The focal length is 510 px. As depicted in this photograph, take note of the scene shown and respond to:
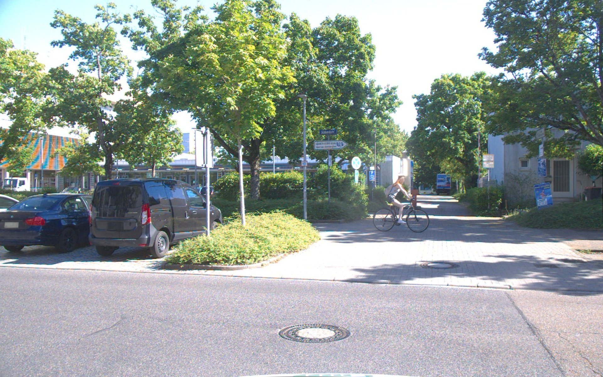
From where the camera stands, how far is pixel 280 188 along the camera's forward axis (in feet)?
76.7

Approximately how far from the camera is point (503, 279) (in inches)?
354

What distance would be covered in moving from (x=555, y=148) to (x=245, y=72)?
16758 mm

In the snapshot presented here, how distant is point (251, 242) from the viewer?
11059 mm

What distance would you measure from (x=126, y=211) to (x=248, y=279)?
150 inches

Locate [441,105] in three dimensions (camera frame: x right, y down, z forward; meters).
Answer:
(13.02, -7.34, 49.00)

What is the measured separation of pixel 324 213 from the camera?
757 inches

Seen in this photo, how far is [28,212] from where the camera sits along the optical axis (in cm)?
1239

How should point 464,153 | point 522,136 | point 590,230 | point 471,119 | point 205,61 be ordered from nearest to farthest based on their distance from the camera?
point 205,61, point 590,230, point 522,136, point 471,119, point 464,153

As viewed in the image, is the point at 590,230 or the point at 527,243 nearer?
the point at 527,243

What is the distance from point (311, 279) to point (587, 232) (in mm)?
10248

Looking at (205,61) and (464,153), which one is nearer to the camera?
(205,61)

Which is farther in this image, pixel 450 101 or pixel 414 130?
pixel 414 130

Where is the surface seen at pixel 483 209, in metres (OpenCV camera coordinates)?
(9.34, 1.21, 26.74)

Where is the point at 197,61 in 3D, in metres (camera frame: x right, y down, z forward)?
(-2.56, -2.77, 11.92)

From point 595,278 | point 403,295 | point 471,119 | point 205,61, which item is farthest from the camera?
point 471,119

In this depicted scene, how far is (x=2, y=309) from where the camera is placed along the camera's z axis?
22.8ft

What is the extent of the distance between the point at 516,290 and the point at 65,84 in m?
22.0

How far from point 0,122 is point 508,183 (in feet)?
92.6

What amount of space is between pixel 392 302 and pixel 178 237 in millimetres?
7007

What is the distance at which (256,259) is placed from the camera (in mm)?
10746

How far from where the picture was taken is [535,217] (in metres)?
17.5

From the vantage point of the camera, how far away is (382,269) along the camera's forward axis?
1011 cm
